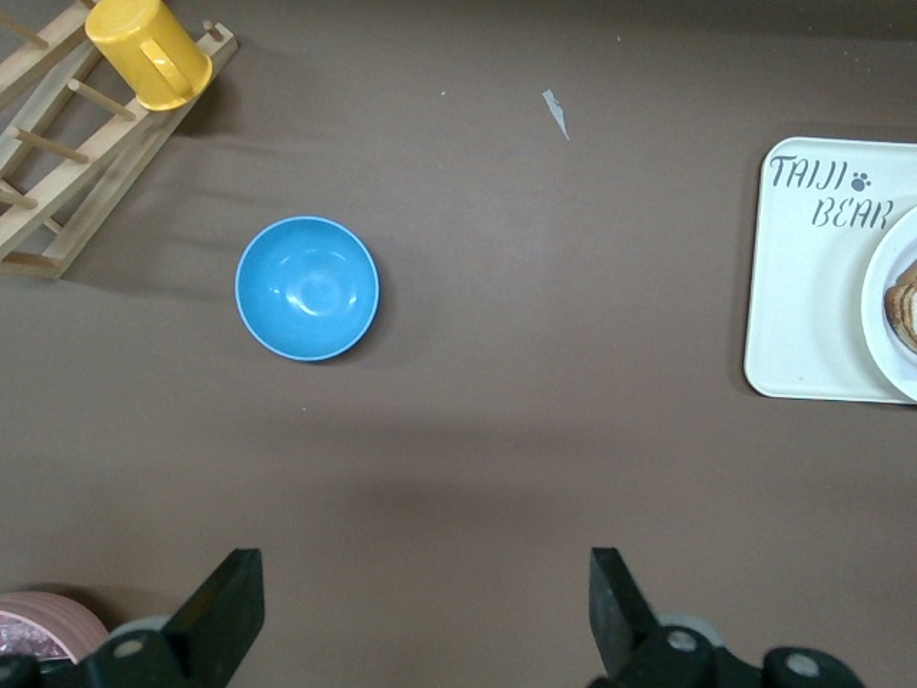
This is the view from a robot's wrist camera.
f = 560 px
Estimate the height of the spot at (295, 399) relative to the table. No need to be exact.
0 cm
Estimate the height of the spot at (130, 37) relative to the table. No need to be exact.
12 cm
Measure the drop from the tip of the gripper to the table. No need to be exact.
41 cm
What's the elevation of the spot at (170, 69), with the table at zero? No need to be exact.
10 cm
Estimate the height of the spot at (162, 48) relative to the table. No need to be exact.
11 cm
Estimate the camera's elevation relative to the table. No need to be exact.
57 cm
